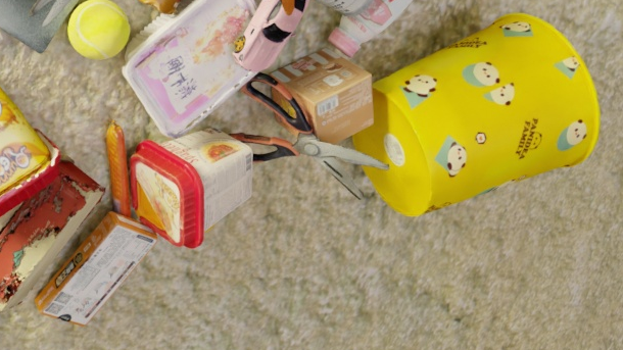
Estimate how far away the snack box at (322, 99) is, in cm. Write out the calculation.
Edges: (307, 55), (361, 130)
Actual size across the view: about 11.8 cm
Size in the image = sqrt((361 - 307)^2 + (130 - 55)^2) = 92 px
Focal length: about 940 px
Distance = focal length * actual size / size in the image = 940 * 11.8 / 92 = 120.6 cm
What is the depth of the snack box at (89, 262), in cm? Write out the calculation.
Edges: (136, 220), (53, 317)
Actual size across the view: about 15.5 cm
Size in the image = sqrt((136 - 53)^2 + (317 - 220)^2) = 128 px
Distance = focal length * actual size / size in the image = 940 * 15.5 / 128 = 113.8 cm
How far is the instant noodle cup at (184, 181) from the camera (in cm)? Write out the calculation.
Edges: (131, 188), (252, 188)
Actual size across the view: about 14.5 cm
Size in the image = 252 - 131 = 121 px
Distance = focal length * actual size / size in the image = 940 * 14.5 / 121 = 112.6 cm
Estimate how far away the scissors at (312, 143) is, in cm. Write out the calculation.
Edges: (260, 73), (384, 169)
Actual size across the view: about 19.2 cm
Size in the image = sqrt((384 - 260)^2 + (169 - 73)^2) = 157 px
Distance = focal length * actual size / size in the image = 940 * 19.2 / 157 = 115.0 cm
